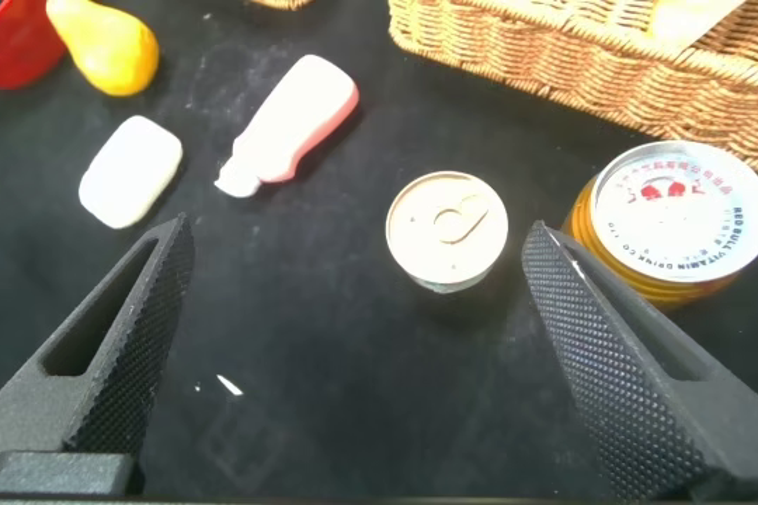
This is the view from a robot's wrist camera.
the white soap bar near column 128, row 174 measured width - 9 centimetres.
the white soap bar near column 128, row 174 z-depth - 37 centimetres.
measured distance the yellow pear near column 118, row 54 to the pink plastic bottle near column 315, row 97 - 18 centimetres.
